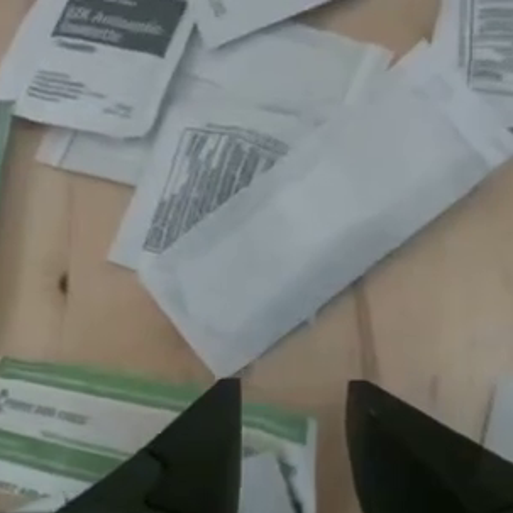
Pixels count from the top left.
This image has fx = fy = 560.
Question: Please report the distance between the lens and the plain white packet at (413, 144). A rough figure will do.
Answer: Estimated at 13 centimeters.

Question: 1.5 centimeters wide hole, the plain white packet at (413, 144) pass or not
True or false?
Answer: False.

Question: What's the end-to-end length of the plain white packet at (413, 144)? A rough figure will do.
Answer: I'd guess 9 centimeters.

